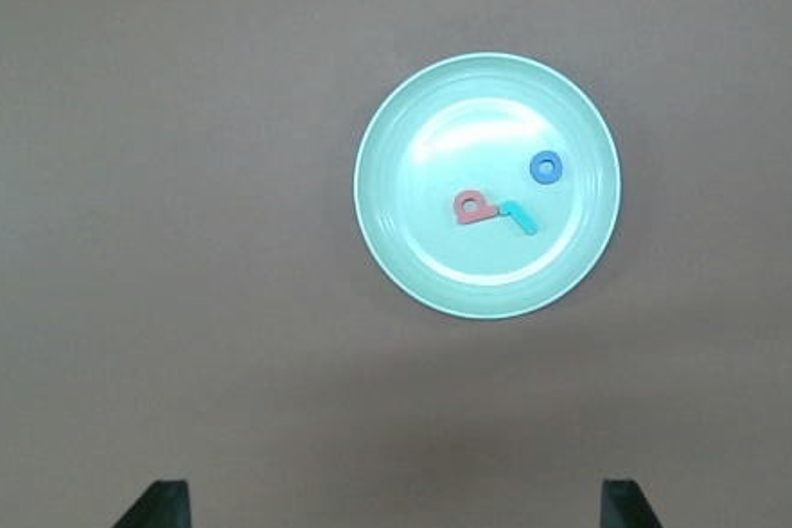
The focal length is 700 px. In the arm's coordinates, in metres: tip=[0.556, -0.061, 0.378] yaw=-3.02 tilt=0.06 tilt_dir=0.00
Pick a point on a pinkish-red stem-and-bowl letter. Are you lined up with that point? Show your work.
Pinkish-red stem-and-bowl letter: at (476, 209)
Spot straight below the gripper: (457, 273)
Offset right in the picture ≈ 0.015 m
Offset up in the picture ≈ 0.049 m
Picture right, in the arm's axes = (cos(yaw), sin(yaw)) = (cos(-3.02), sin(-3.02)) = (-0.993, -0.121)
Picture up, in the arm's axes = (-sin(yaw), cos(yaw)) = (0.121, -0.993)
Move = offset right · picture right + offset up · picture up = 0.015 · (-0.993, -0.121) + 0.049 · (0.121, -0.993) = (-0.009, -0.050) m
Target = tip + move = (0.556, -0.061) + (-0.009, -0.050) = (0.547, -0.111) m
Length of the move = √((-0.009)² + (-0.050)²) = 0.051 m
Lined up (within 0.02 m)? 0.051 ≥ 0.02, so no
